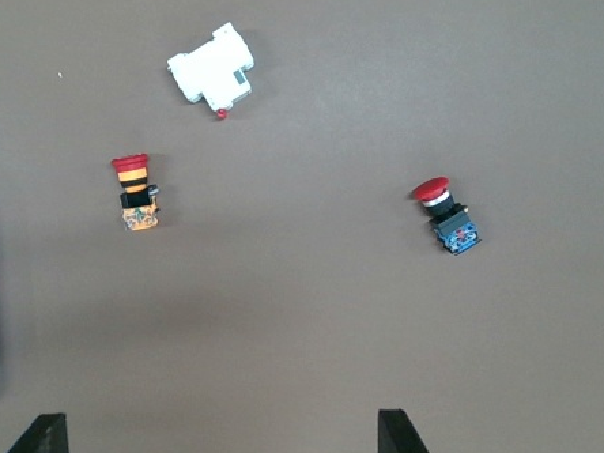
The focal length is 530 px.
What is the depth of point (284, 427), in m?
0.609
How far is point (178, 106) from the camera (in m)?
0.558
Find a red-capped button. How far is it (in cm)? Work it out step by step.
Pixel: (434, 187)
Opposite edges: (415, 198), (447, 181)
Span in pixels = √((447 - 415)² + (198 - 181)²) = 36 px
True span ≈ 3.6 cm
Depth = focal length · true span / span in pixels = 530 · 3.6 / 36 = 53.0 cm
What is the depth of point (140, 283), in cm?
58.7
